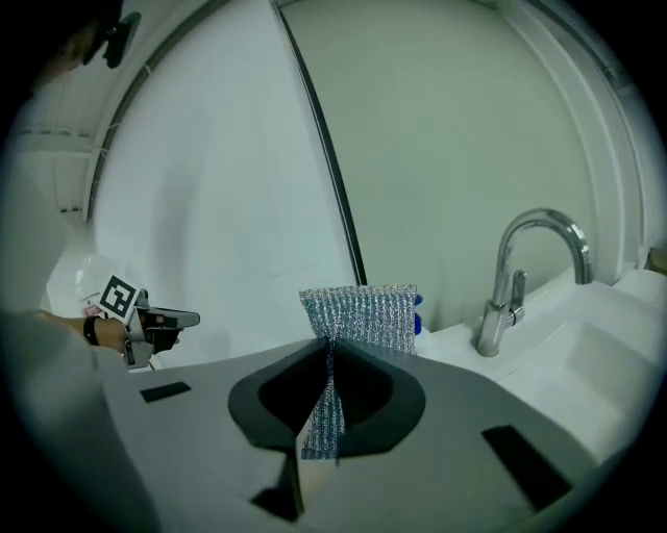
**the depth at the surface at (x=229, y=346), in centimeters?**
37.5

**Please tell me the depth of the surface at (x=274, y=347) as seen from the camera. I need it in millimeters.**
342

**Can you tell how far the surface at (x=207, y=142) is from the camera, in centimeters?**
26.3

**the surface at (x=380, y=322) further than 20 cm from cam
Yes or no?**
No

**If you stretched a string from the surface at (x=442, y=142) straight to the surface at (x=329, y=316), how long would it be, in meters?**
0.475

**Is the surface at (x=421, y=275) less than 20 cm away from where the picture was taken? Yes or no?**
No

